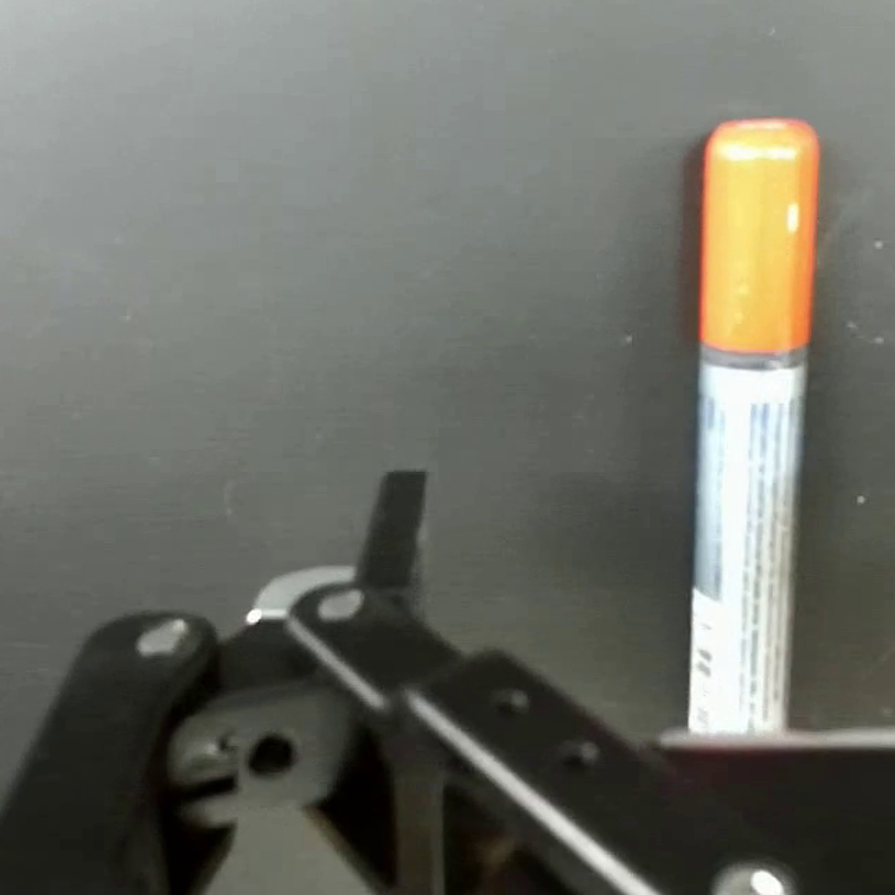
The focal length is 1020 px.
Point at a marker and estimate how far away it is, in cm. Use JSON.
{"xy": [749, 450], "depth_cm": 17.8}
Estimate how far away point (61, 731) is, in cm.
9.4
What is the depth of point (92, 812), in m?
0.09
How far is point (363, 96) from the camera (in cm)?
17.3
